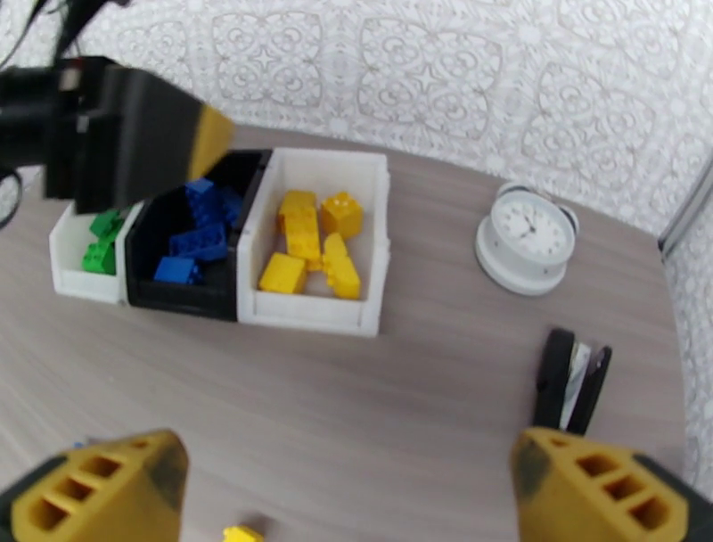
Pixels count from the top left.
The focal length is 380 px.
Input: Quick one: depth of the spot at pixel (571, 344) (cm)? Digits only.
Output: 30.3
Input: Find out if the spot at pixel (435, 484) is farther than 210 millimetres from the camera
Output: yep
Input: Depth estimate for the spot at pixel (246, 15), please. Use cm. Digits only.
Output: 42.5
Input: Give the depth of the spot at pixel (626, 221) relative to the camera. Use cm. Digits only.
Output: 48.5
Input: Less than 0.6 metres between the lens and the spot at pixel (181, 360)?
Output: yep
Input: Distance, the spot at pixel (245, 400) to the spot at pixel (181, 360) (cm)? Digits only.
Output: 7.6
